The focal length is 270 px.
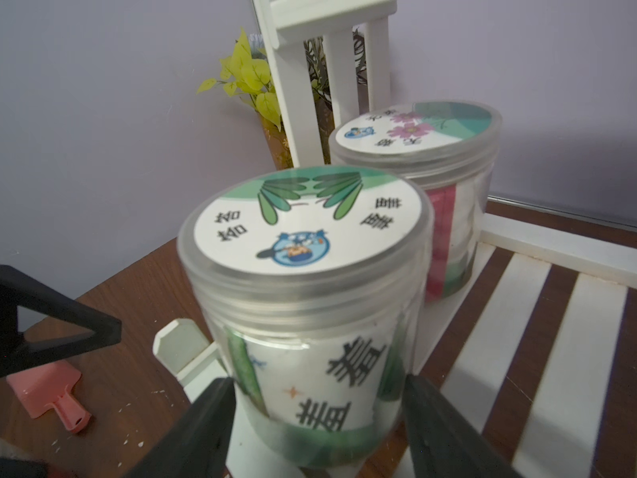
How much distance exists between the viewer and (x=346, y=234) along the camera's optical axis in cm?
8.4

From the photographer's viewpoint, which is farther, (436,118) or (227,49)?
(227,49)

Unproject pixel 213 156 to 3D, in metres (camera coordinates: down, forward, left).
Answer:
(-0.177, 0.609, 0.241)

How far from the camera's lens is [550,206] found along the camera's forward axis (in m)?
0.44

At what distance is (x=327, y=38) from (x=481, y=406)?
0.19 m

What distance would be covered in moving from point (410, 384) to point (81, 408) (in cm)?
39.6

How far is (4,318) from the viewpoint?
163 millimetres

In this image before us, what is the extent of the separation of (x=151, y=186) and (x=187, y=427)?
0.59 meters

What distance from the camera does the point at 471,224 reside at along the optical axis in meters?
0.15

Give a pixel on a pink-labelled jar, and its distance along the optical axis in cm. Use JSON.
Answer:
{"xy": [415, 123], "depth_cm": 14.7}

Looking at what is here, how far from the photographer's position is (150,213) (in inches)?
21.84

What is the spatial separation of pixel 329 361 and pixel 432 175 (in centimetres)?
8.9

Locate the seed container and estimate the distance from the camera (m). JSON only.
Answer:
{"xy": [307, 231], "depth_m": 0.086}

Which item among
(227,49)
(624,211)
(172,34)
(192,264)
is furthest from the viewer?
(227,49)

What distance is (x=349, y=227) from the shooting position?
87 mm

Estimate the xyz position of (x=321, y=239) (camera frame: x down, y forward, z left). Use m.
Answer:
(0.000, 0.082, -0.001)

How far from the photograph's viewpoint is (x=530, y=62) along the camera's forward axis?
0.37 metres

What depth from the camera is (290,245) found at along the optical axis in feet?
0.27
